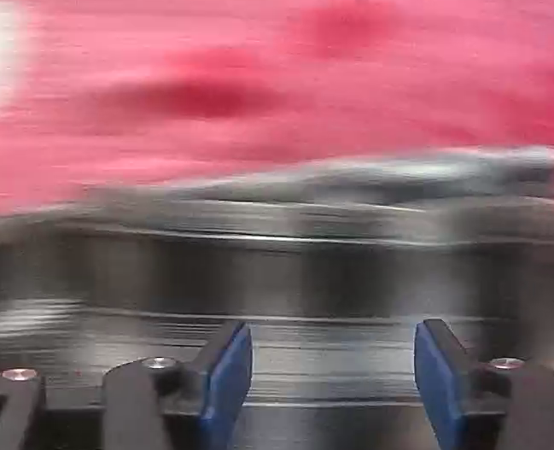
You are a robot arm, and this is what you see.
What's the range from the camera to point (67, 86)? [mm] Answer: About 277mm
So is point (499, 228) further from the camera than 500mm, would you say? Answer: No
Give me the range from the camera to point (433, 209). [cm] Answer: About 24.5cm
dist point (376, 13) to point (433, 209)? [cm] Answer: About 11.7cm
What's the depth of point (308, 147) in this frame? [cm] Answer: About 26.9cm
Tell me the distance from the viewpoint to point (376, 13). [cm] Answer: About 30.4cm
